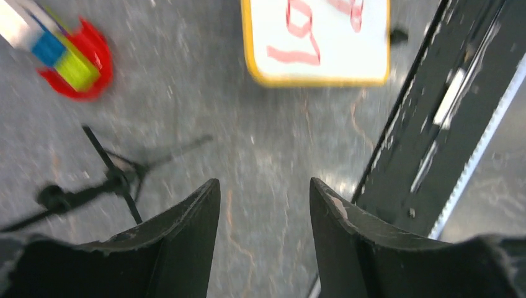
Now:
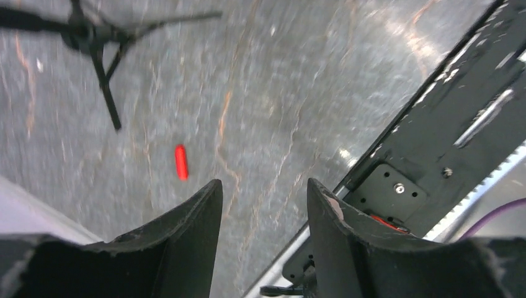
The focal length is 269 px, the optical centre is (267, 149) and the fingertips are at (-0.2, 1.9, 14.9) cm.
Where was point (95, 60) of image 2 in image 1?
[126, 195]
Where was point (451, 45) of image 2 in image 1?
[383, 122]
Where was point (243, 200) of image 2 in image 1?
[260, 272]
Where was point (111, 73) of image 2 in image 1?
[137, 197]
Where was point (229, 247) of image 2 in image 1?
out of view
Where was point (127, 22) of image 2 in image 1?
[142, 158]
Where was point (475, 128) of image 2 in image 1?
[421, 176]
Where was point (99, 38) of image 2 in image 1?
[129, 182]
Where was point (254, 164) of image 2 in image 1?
[261, 241]
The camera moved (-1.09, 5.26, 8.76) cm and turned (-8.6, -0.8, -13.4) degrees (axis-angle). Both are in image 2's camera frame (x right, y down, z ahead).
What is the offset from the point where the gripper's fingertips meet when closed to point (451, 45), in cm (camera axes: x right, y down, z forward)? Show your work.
Same point in image 1: (383, 122)
Lens distortion: small
Corrected for the turn = (383, 122) rotated by (8.6, 0.8, 13.4) degrees = (398, 110)
Disparity in y = 110 − 45 = 65 px
Pixels from centre = 110 − 149 = -39 px
Depth = (focal length × move down − pixels from centre × move ahead) / disparity = (269 × 5.26 − (-39) × 8.76) / 65 = (1414.94 − (-341.64)) / 65 = 1756.58 / 65 = 27.0 cm
Right of the camera ≈ 18.8 cm
Down from the camera ≈ -10.6 cm
Offset = (right, down, depth) − fingertips = (18.8, -10.6, 27.0) − (-0.2, 1.9, 14.9) = (19.0, -12.5, 12.1) cm
Would closing now pinch that exact spot? no
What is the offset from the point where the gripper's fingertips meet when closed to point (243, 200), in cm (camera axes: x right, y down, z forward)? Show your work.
Same point in image 1: (260, 272)
Lens distortion: small
Corrected for the turn = (260, 272) rotated by (8.6, 0.8, 13.4) degrees = (242, 222)
Disparity in y = 222 − 200 = 22 px
Pixels from centre = 222 − 149 = 73 px
Depth = (focal length × move down − pixels from centre × move ahead) / disparity = (269 × 5.26 − 73 × 8.76) / 22 = (1414.94 − 639.48) / 22 = 775.46 / 22 = 35.2 cm
Right of the camera = (x − centre x) × depth / focal length = (243 − 267) × 35.2 / 269 = -3.1 cm
Down from the camera = (y − centre y) × depth / focal length = (200 − 149) × 35.2 / 269 = 6.7 cm
Offset = (right, down, depth) − fingertips = (-3.1, 6.7, 35.2) − (-0.2, 1.9, 14.9) = (-2.9, 4.8, 20.3) cm
Would closing now pinch that exact spot? no
